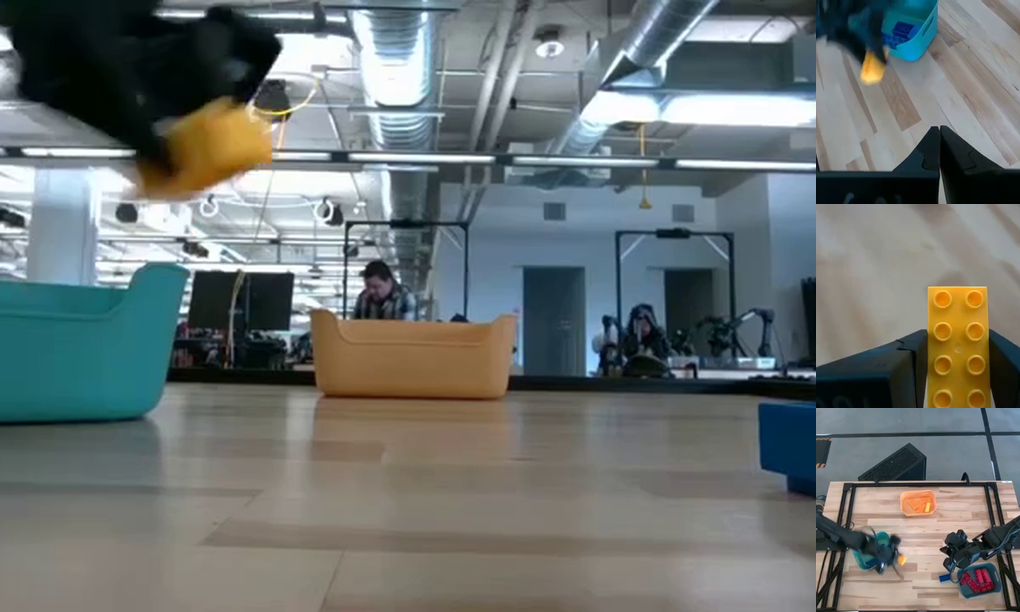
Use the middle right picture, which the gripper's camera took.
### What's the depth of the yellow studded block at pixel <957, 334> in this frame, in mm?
93 mm

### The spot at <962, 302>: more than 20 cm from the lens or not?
No

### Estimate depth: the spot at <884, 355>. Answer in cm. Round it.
6 cm

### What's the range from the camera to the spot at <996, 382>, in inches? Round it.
3 in

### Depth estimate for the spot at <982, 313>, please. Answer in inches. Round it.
4 in

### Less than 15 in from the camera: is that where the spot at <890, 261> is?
Yes

